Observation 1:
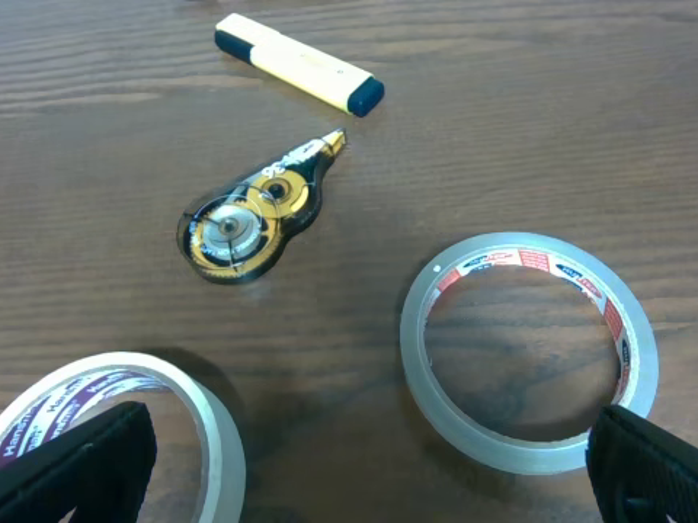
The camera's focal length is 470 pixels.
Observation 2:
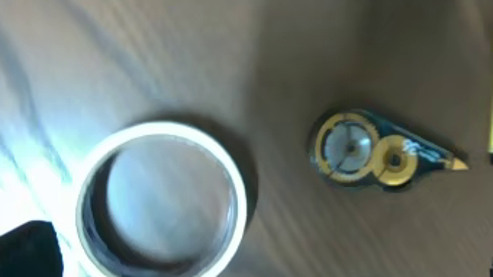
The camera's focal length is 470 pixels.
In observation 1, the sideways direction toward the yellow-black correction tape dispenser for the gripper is left.
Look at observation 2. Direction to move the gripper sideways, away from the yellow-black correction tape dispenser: left.
